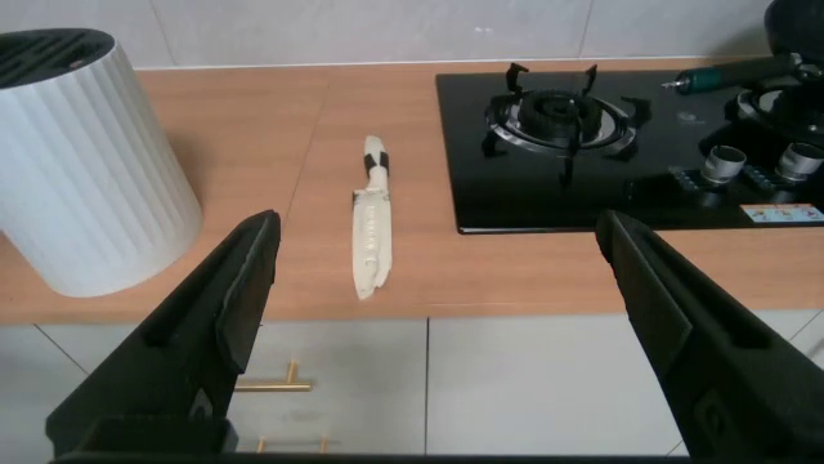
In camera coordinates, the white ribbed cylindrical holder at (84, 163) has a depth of 317 millimetres.
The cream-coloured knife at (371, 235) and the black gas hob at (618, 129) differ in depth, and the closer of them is the cream-coloured knife.
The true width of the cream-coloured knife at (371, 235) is 40 millimetres.
